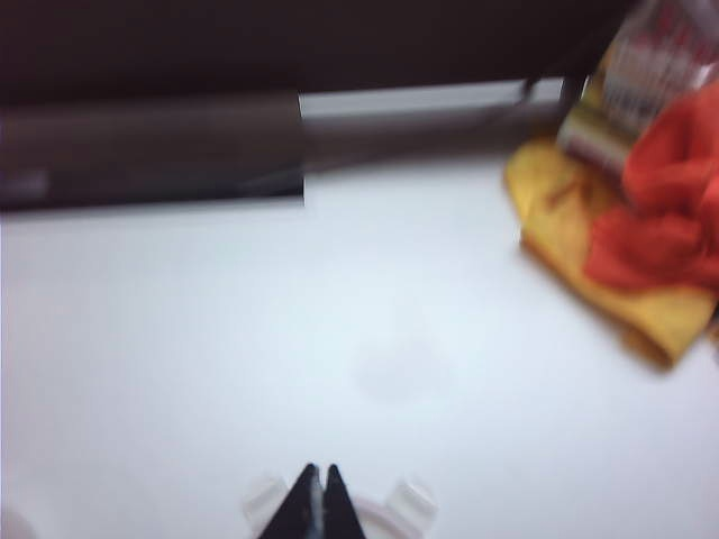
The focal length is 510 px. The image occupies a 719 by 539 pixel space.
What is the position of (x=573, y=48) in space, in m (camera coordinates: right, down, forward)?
(0.219, -0.232, 0.543)

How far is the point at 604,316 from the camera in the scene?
1.491 feet

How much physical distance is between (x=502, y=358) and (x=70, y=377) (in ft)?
1.230

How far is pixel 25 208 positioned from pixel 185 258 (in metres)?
0.208

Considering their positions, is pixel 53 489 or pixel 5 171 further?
pixel 5 171

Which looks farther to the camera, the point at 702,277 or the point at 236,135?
the point at 236,135

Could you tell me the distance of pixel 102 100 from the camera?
1.846ft

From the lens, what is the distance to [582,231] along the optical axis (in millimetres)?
484

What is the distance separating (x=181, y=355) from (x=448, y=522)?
0.261 metres

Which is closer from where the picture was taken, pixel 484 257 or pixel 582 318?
pixel 582 318

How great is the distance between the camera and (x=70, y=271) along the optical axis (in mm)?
514

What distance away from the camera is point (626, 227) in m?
0.461

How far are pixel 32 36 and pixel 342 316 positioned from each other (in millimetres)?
401

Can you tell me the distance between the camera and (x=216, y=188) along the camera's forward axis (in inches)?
22.38

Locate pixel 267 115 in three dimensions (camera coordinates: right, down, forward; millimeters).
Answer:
(-107, -167, 560)

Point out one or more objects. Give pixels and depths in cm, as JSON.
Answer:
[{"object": "lid", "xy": [415, 503], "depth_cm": 37.5}]

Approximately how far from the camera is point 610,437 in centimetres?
39.5

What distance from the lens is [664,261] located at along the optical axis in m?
0.440
